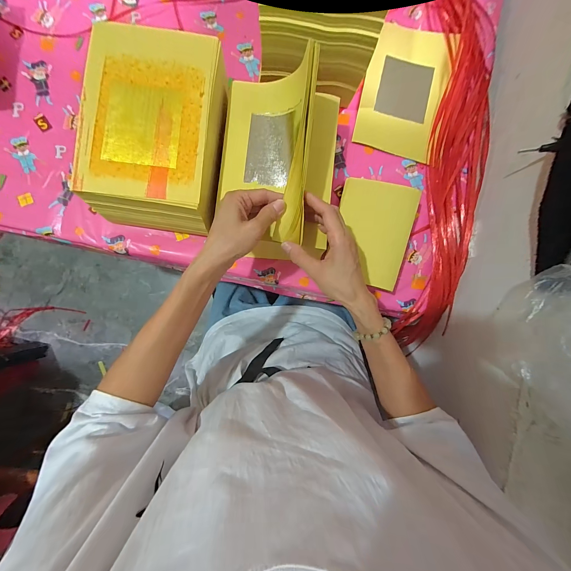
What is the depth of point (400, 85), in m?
0.45
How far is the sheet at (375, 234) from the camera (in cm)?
41.2
